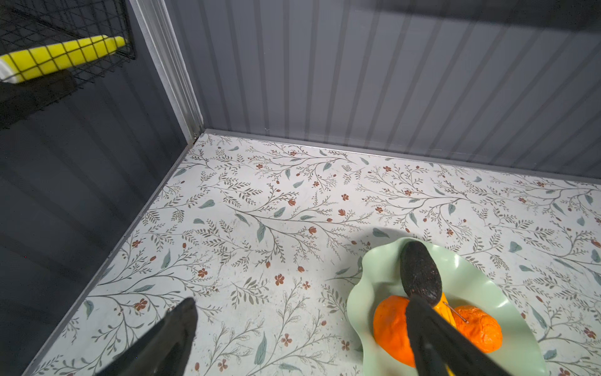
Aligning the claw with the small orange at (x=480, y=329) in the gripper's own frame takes 9.0in to the right and 7.1in down.
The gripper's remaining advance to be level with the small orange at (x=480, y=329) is 3.9in.
